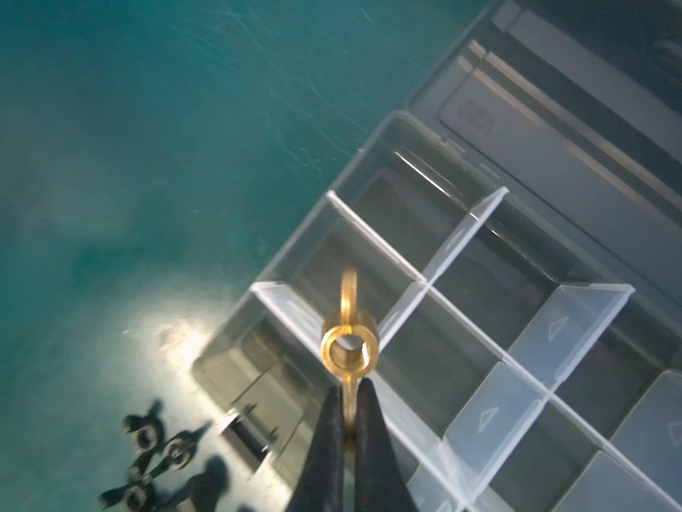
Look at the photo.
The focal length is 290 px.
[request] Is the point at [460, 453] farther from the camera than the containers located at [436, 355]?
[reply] No.
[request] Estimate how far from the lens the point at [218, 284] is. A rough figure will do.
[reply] Around 22 cm.
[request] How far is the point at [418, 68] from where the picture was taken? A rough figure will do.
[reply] Around 22 cm.
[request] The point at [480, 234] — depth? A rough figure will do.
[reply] Around 21 cm.
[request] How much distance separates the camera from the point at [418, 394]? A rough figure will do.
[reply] Around 20 cm.
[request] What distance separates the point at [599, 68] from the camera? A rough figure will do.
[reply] Around 20 cm.
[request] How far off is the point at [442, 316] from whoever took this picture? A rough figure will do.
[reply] Around 20 cm.
